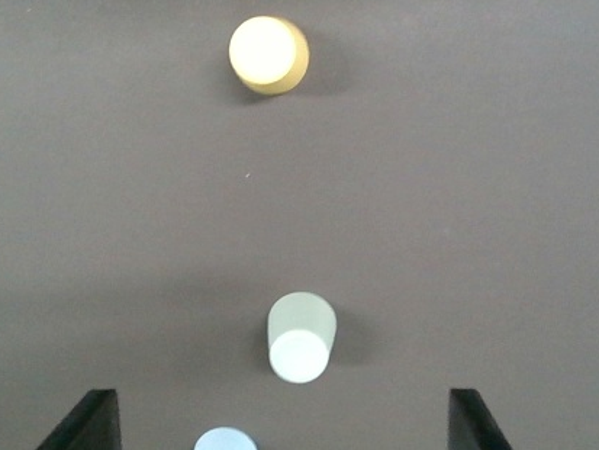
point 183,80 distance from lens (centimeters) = 58
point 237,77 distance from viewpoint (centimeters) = 57
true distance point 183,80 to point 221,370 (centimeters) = 32
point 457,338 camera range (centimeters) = 63
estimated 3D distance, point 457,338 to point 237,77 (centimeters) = 37
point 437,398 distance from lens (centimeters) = 64
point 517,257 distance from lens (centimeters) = 60
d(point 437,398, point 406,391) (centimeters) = 4
